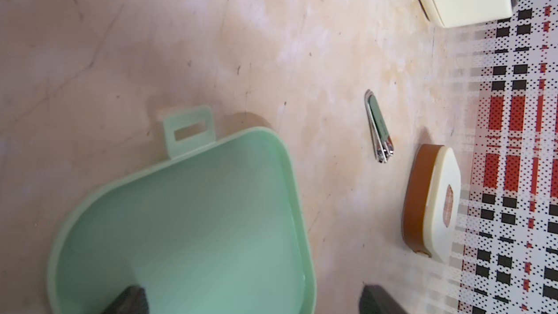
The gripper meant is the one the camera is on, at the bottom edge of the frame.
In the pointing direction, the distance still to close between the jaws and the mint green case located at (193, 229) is 2.5 cm.
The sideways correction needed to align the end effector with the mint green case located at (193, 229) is 2.2 cm left.
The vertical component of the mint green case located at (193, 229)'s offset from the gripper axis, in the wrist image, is 0.5 cm up.
